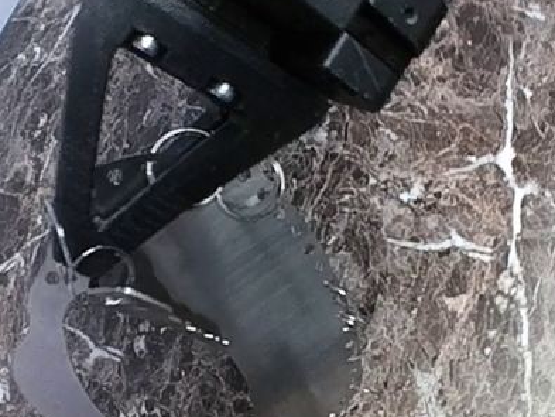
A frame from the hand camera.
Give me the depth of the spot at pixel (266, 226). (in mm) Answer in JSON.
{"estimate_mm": 156}

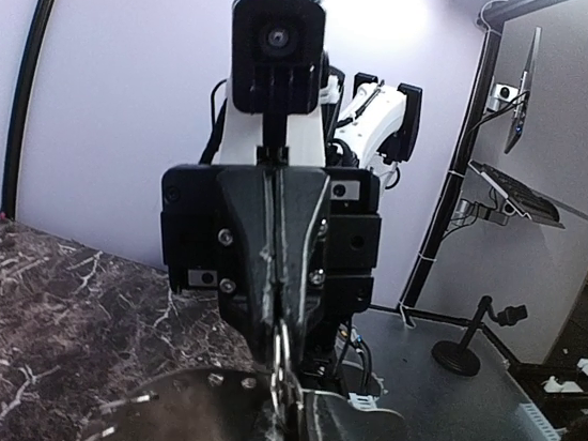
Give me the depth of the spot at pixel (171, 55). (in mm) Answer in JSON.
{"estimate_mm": 682}

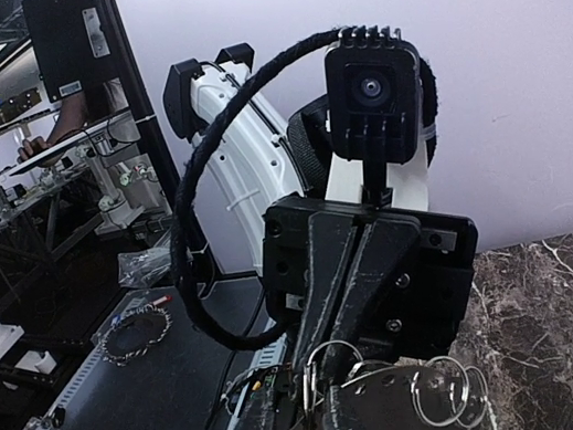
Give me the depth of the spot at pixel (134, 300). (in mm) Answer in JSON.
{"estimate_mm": 794}

